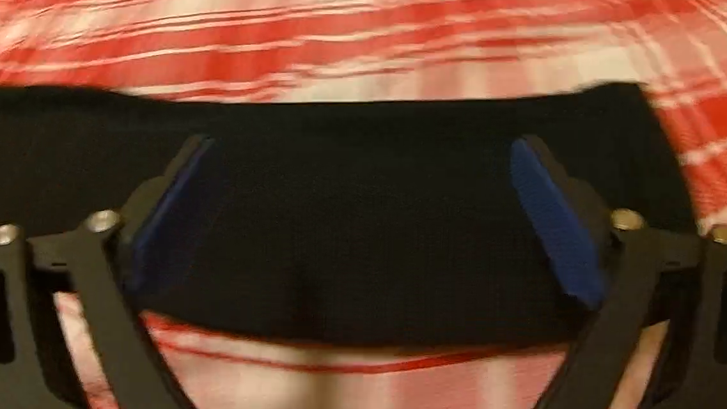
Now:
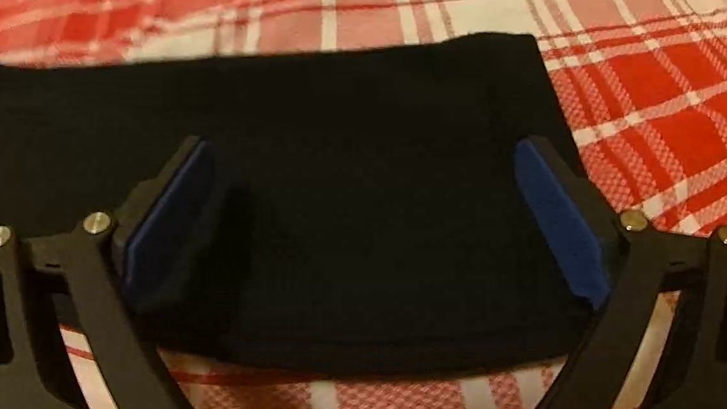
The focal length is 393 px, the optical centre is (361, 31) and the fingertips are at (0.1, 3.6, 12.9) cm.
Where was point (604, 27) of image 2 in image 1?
[693, 73]
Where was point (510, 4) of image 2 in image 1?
[616, 54]
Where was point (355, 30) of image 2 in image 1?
[493, 81]
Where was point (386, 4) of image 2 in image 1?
[514, 56]
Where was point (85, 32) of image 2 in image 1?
[231, 73]
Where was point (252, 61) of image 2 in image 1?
[401, 105]
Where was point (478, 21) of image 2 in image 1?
[591, 70]
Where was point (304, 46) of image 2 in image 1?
[450, 94]
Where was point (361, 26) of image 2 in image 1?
[497, 76]
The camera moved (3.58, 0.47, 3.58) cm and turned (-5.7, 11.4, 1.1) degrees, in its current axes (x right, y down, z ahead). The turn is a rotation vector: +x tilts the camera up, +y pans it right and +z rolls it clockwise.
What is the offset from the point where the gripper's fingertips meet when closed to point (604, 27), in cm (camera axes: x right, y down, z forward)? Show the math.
Match in image 1: (693, 73)
Lens distortion: too large to triangulate
Depth ~ 17.7 cm
Right of the camera ~ 12.7 cm
Down from the camera ~ -0.2 cm
Offset = (right, down, depth) - fingertips = (12.7, -0.2, 17.7) - (0.1, 3.6, 12.9) = (12.6, -3.8, 4.8) cm
Between the fingers? no
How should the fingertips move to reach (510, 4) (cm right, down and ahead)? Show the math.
Match in image 1: (616, 54)
Lens distortion: too large to triangulate
Depth ~ 20.0 cm
Right of the camera ~ 8.0 cm
Down from the camera ~ -1.4 cm
Offset = (right, down, depth) - fingertips = (8.0, -1.4, 20.0) - (0.1, 3.6, 12.9) = (7.9, -5.0, 7.1) cm
Between the fingers? no
